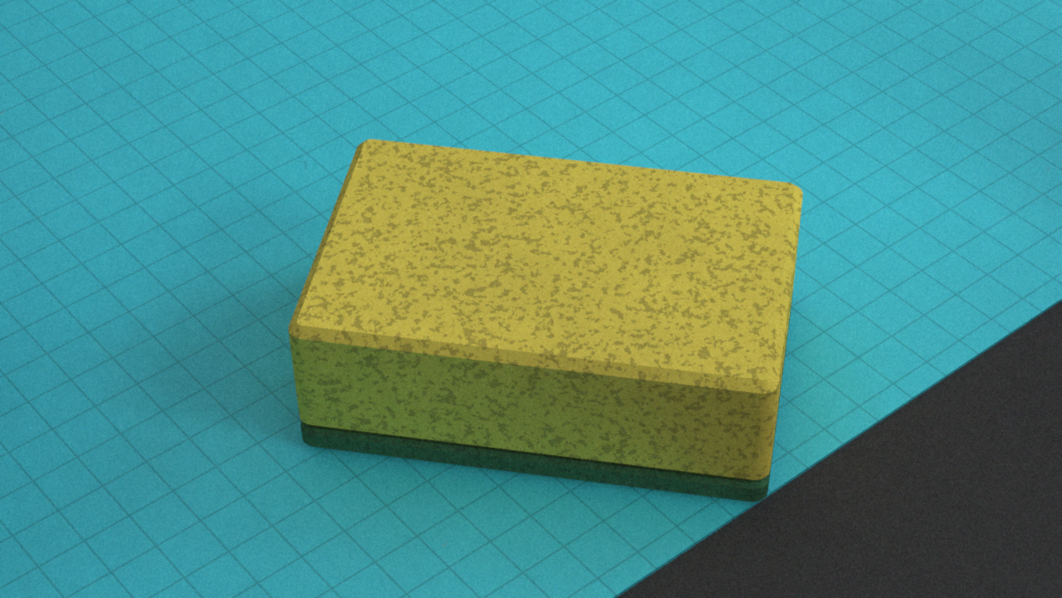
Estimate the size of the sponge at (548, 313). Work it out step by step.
True span: about 10.3 cm
Opposite edges: (305, 283), (786, 344)
Apparent span = sqrt((786 - 305)^2 + (344 - 283)^2) = 485 px
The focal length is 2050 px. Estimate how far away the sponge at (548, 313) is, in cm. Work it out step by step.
Distance = focal length * true span / apparent span = 2050 * 10.3 / 485 = 43.5 cm
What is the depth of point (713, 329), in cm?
42.8
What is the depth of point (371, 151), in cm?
47.2
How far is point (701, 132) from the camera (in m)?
0.53
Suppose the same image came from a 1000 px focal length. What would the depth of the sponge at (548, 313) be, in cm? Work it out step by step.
Distance = focal length * true span / apparent span = 1000 * 10.3 / 485 = 21.2 cm
